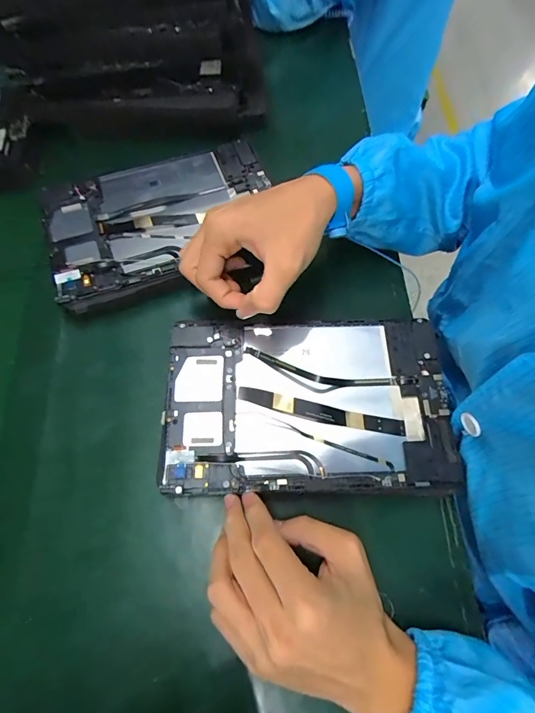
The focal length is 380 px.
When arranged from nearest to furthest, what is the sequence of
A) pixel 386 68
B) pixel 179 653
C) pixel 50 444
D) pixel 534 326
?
pixel 534 326 → pixel 179 653 → pixel 50 444 → pixel 386 68

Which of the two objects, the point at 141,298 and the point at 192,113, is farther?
the point at 192,113

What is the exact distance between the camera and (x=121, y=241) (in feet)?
1.28

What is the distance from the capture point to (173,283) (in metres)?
0.38

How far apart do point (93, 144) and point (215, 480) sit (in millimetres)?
413

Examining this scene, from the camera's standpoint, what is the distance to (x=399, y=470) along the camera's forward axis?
1.014ft

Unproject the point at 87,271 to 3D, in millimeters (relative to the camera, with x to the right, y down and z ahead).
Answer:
(-175, -82, 370)

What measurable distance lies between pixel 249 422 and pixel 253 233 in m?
0.15

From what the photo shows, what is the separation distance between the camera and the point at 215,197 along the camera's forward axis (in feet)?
1.36

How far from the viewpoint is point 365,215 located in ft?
1.11

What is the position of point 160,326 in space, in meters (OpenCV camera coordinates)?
(-0.104, -0.029, 0.371)

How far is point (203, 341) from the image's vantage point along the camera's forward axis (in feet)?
1.15

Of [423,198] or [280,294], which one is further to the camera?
[423,198]

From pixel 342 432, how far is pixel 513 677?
0.18 metres

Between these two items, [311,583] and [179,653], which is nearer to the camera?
[311,583]

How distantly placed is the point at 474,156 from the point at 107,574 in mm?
487

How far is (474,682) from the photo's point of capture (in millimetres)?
223

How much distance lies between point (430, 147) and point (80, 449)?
0.43m

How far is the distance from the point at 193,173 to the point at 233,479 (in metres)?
0.33

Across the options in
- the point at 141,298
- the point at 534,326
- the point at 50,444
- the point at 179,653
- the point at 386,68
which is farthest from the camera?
the point at 386,68

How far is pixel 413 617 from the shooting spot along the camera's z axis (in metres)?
0.29

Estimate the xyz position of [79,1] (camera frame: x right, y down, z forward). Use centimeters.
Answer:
(-17.5, -32.9, 35.4)

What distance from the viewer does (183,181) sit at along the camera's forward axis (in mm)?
421
